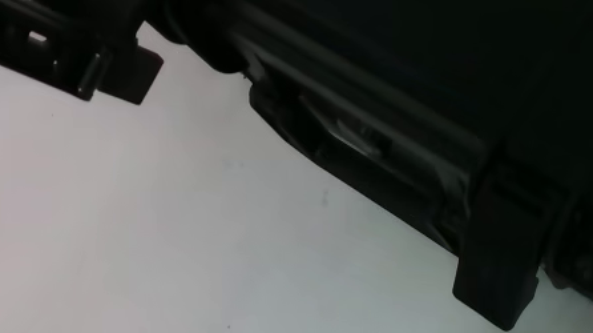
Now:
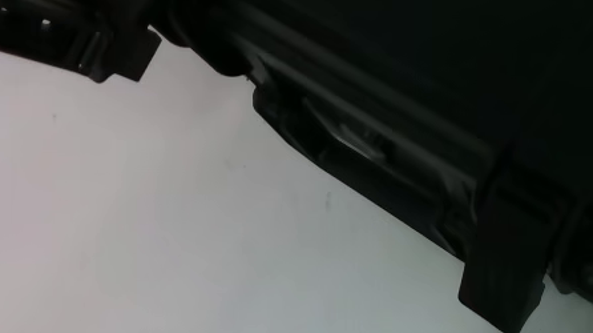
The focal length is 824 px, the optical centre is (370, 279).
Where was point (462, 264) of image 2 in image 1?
[456, 259]
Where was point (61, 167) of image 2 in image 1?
[59, 166]
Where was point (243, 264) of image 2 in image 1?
[241, 262]
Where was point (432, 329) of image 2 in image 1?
[429, 326]
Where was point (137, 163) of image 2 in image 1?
[135, 162]
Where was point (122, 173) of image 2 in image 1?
[120, 172]
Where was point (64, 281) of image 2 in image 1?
[62, 280]
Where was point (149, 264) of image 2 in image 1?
[147, 263]
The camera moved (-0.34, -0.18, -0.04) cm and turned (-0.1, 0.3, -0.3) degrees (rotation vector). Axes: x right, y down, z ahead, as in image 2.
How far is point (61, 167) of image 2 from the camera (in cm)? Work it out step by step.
Same point in image 1: (59, 166)
Lens distortion: small
Corrected for the turn = (59, 166) rotated by (0.1, -0.3, 0.3) degrees = (55, 163)
Shift in x = 55 - 61 = -6 px, too small to triangulate
Depth by eye ≈ 42.0 cm
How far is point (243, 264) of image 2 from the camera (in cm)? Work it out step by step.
Same point in image 1: (241, 262)
Lens distortion: small
Corrected for the turn = (241, 262) rotated by (0.1, -0.3, 0.3) degrees = (237, 260)
Shift in x = 237 - 243 = -6 px, too small to triangulate
Depth by eye ≈ 37.7 cm
